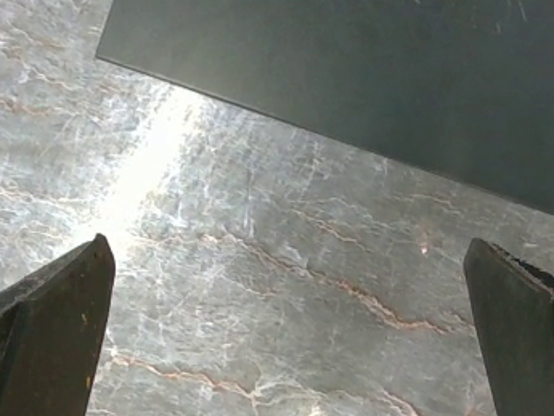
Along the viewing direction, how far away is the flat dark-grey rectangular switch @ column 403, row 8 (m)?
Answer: 0.180 m
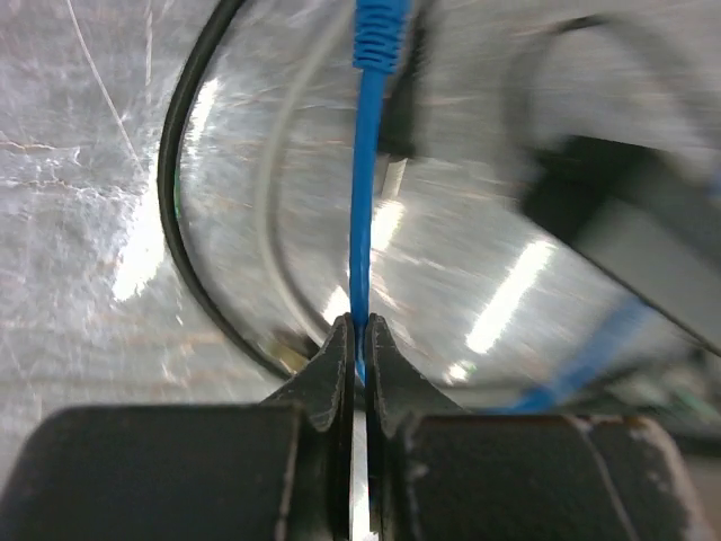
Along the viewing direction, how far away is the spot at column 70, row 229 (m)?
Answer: 0.161 m
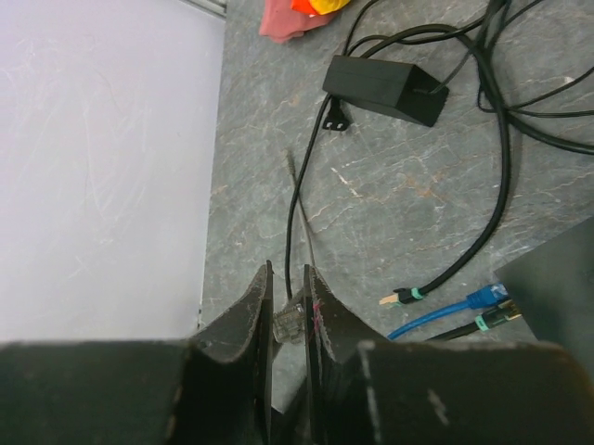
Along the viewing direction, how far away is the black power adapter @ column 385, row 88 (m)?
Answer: 0.302 m
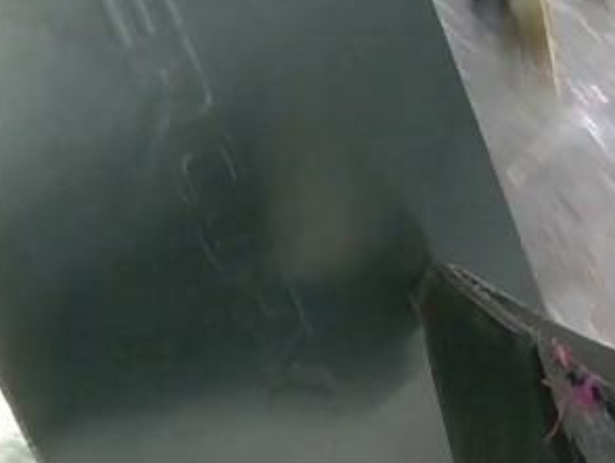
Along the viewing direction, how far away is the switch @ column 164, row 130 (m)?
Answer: 0.139 m
